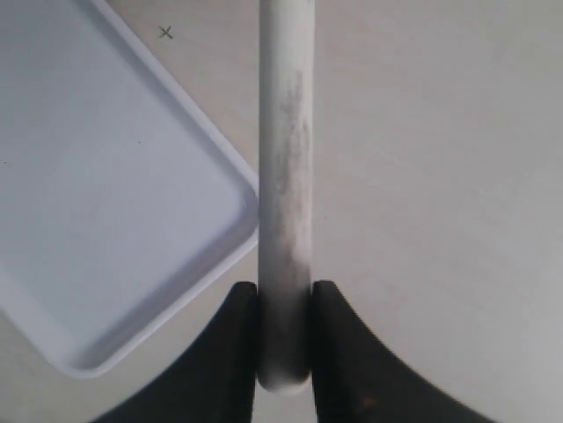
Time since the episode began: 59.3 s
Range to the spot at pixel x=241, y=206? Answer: It's about 263 mm away.
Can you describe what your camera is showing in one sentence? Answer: Two dark gripper fingers hold a smudged white rod above a pale surface, with a shallow white tray with a raised rim on the left.
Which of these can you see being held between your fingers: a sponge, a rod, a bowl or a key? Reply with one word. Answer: Rod
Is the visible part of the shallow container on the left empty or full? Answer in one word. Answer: Empty
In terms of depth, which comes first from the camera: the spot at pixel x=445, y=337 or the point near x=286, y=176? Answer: The point near x=286, y=176 is nearer the lens.
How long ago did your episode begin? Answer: The episode began 59.3 seconds ago.
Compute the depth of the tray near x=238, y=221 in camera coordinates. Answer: It's about 265 mm away.
